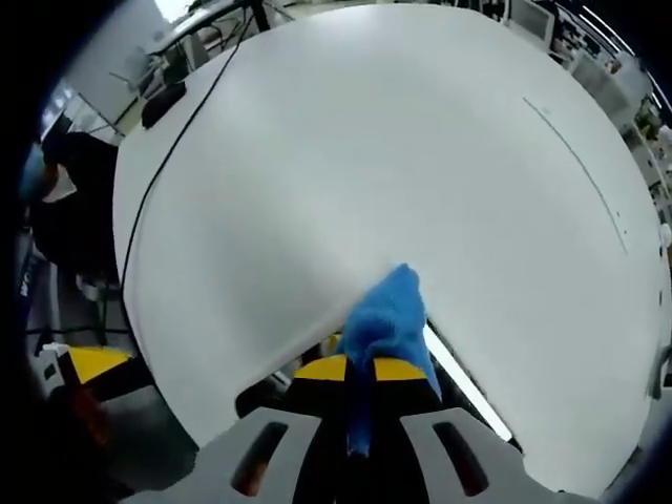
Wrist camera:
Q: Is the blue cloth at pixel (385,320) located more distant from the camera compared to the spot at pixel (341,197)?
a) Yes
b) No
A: b
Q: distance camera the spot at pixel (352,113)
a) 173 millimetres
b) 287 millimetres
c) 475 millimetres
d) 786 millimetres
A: a
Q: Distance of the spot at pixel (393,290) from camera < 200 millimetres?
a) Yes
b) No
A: a
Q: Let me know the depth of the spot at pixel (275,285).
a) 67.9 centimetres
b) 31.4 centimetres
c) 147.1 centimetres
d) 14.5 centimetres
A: d
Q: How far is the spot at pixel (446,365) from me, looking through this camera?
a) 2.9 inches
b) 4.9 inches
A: b
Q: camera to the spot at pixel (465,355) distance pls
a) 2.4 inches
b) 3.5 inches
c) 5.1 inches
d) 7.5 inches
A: c
